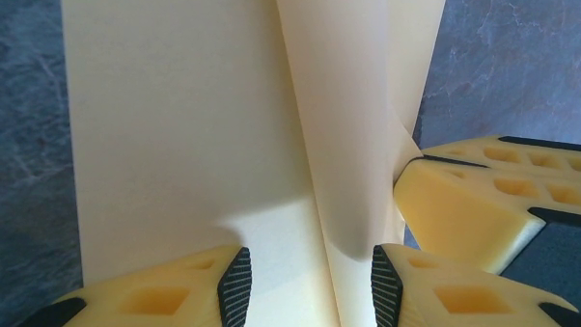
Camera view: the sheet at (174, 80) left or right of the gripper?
left

